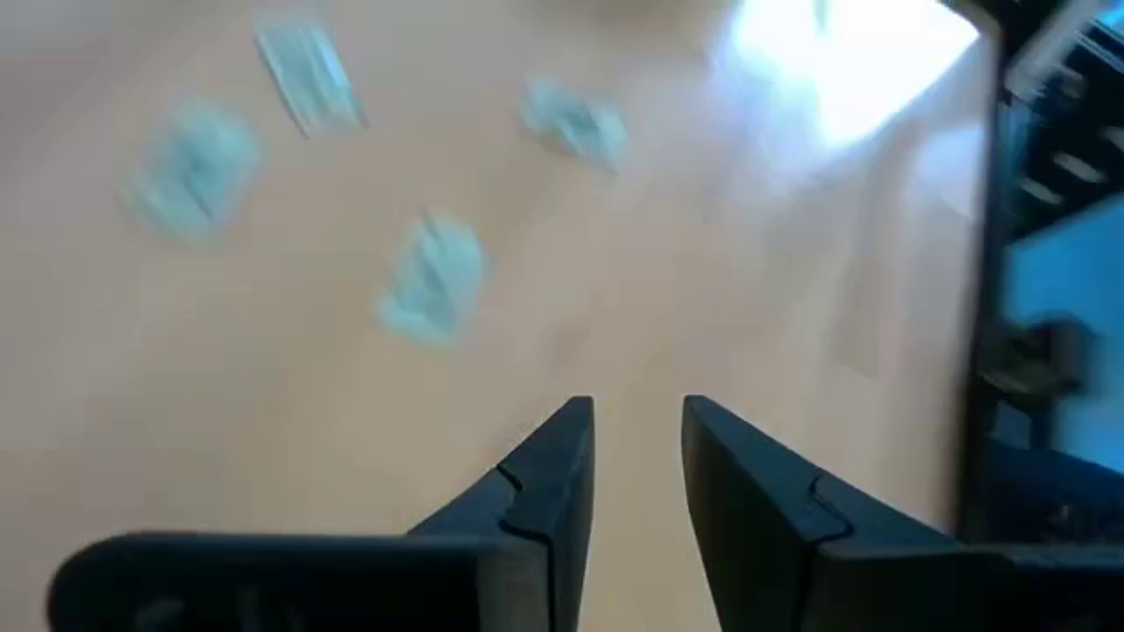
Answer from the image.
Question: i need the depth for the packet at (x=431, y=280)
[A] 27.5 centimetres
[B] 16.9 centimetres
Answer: A

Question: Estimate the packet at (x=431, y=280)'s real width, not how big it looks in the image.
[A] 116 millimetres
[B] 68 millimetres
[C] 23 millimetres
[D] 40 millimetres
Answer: D

